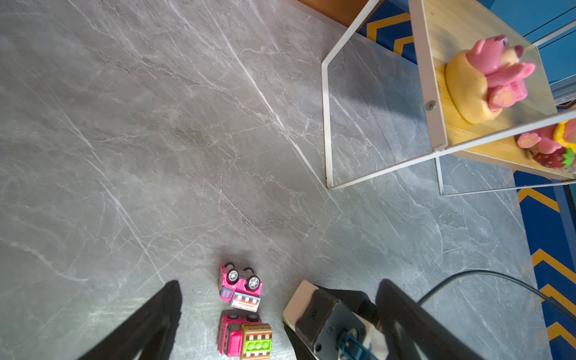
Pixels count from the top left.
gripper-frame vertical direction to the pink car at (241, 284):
down
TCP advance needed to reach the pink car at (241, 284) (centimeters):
7.7
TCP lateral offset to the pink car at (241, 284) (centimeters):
3.9 left
